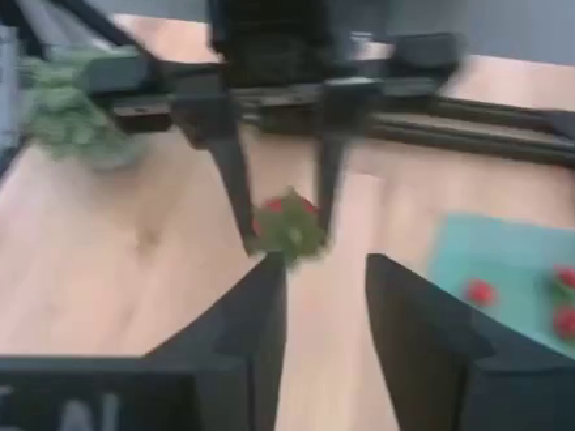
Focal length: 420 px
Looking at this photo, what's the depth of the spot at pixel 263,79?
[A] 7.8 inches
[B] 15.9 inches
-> A
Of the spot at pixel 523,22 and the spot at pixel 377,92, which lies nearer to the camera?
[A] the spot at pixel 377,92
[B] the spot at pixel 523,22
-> A
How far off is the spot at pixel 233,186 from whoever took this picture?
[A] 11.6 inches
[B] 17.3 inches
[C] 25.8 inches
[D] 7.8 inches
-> D
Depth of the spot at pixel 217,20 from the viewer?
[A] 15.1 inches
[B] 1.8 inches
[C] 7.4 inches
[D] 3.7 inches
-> C
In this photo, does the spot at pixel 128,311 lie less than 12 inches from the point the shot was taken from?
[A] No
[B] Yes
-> A
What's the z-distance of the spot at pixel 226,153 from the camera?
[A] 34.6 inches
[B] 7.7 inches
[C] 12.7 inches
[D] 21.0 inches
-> B
